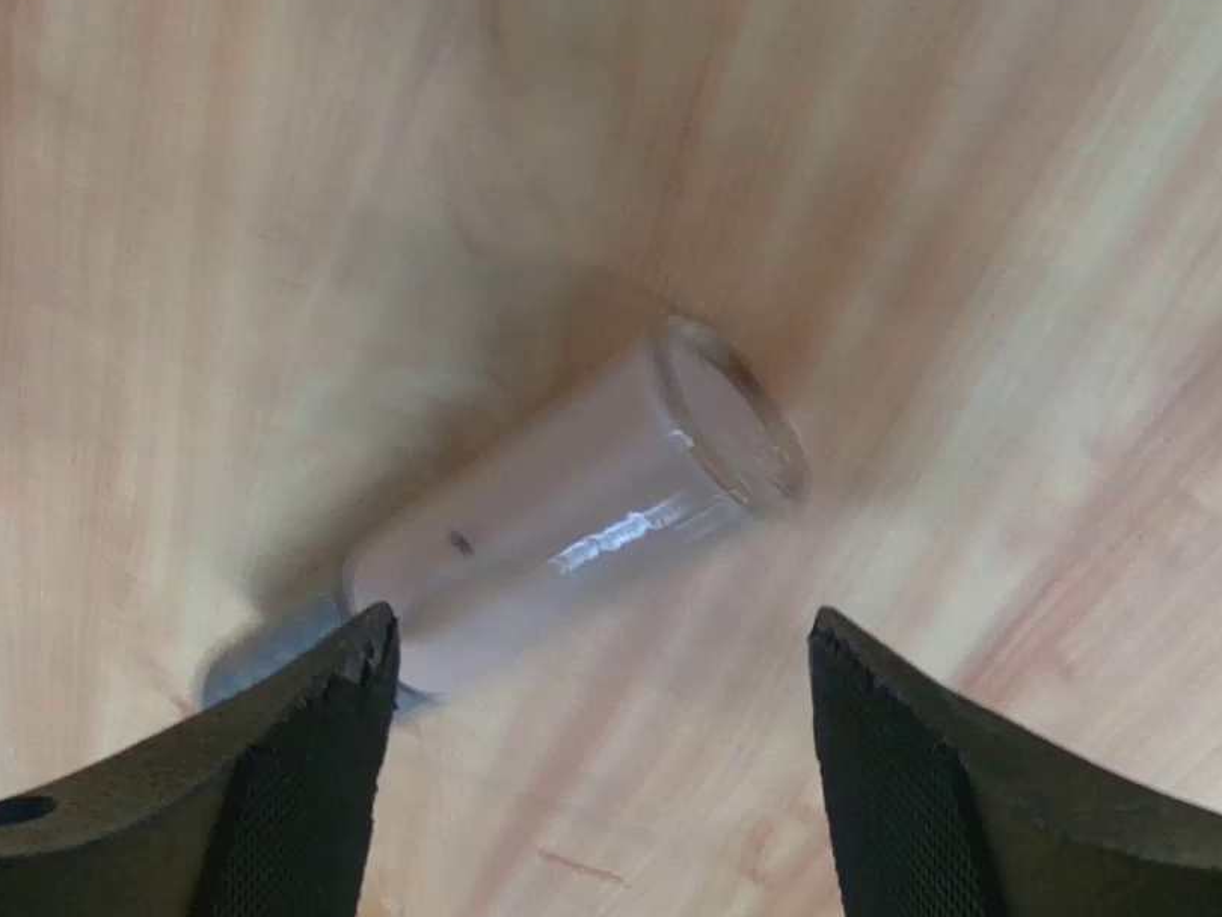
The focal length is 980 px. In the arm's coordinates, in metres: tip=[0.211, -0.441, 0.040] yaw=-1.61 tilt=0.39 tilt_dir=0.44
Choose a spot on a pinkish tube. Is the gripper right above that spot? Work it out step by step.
Pinkish tube: pixel (572, 518)
Going straight down, the gripper lands at: (606, 622)
Error right in the picture ≈ -0.005 m
Error up in the picture ≈ 0.020 m
Picture right, in the arm's axes = (cos(yaw), sin(yaw)) = (cos(-1.61), sin(-1.61)) = (-0.039, -0.999)
Picture up, in the arm's axes = (-sin(yaw), cos(yaw)) = (0.999, -0.039)
Move = error right × picture right + error up × picture up = -0.005 × (-0.039, -0.999) + 0.020 × (0.999, -0.039) = (0.020, 0.004) m
Goal = tip + move = (0.211, -0.441) + (0.020, 0.004) = (0.231, -0.437) m
Distance to move = √(0.020² + 0.004²) = 0.02040 m
Lined up (within 0.02 m)? 0.02040 ≥ 0.02, so no
